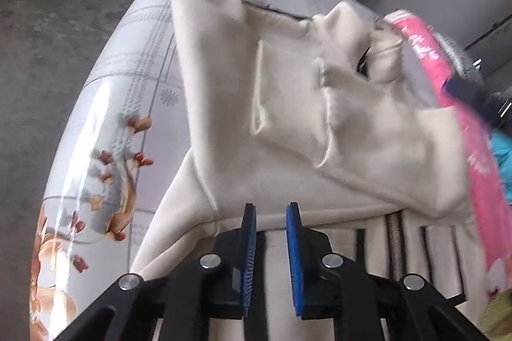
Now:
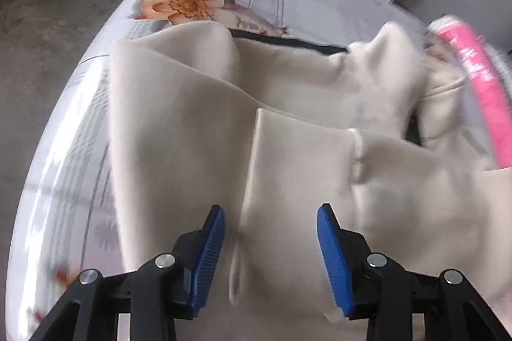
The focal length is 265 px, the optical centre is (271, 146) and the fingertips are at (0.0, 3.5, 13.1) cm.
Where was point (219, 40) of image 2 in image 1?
[234, 2]
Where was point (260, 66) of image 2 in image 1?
[255, 23]
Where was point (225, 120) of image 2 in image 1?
[243, 42]
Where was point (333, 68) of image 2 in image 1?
[303, 29]
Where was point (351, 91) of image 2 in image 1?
[315, 44]
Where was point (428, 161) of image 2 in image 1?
[374, 89]
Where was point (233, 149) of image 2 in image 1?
[249, 55]
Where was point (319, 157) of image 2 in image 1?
[298, 69]
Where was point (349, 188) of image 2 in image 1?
[319, 89]
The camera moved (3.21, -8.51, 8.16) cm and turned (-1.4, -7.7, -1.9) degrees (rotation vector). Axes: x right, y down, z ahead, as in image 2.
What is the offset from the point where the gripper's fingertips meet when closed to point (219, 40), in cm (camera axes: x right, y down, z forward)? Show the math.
Match in image 1: (234, 2)
Lens distortion: noticeable, but triangulation still works here
With the camera's turn undone = (234, 2) rotated by (1.4, 7.7, 1.9) degrees = (274, -6)
Parallax in x = 274 − 219 = 55 px
Pixels from centre = 274 − 271 = 3 px
Depth = (focal length × move right − pixels from centre × move ahead) ÷ parallax = (265 × 3.21 − 3 × 8.16) ÷ 55 = (850.65 − 24.48) ÷ 55 = 826.17 ÷ 55 = 15.0 cm
Right of the camera ≈ -3.2 cm
Down from the camera ≈ -6.5 cm
From the fingertips = (right, down, depth) − fingertips = (-3.2, -6.5, 15.0) − (0.0, 3.5, 13.1) = (-3.2, -10.0, 1.9) cm
Would the fingertips close on that exact spot? no
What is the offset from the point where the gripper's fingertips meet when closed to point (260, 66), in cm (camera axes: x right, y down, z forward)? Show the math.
Match in image 1: (255, 23)
Lens distortion: too large to triangulate
Depth by eye ≈ 18.0 cm
Right of the camera ≈ -0.8 cm
Down from the camera ≈ -5.6 cm
From the fingertips = (right, down, depth) − fingertips = (-0.8, -5.6, 18.0) − (0.0, 3.5, 13.1) = (-0.8, -9.1, 4.9) cm
Would the fingertips close on that exact spot? no
